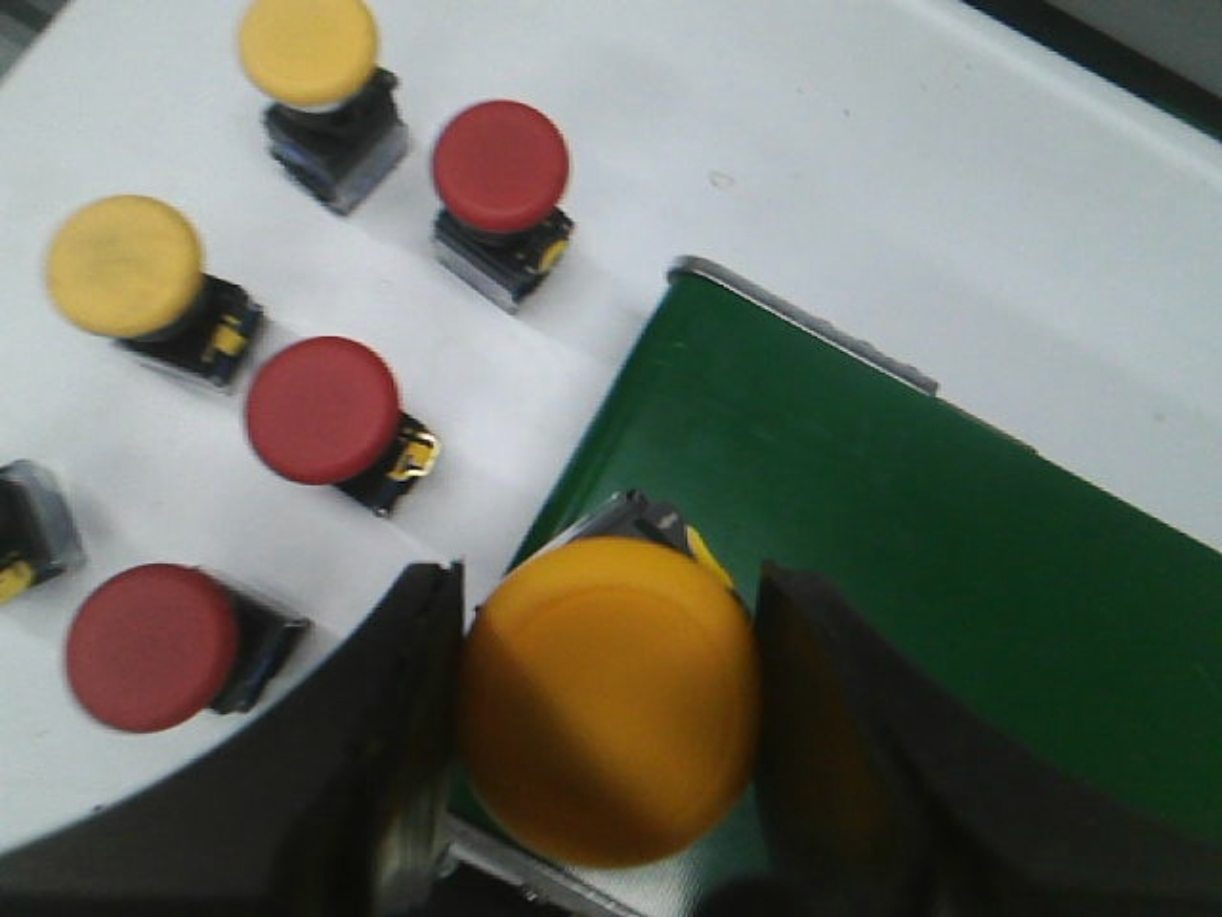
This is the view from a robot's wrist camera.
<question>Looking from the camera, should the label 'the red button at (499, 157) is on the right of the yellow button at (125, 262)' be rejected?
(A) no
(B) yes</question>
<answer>A</answer>
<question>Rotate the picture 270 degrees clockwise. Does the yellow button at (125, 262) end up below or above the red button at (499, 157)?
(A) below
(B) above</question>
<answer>A</answer>
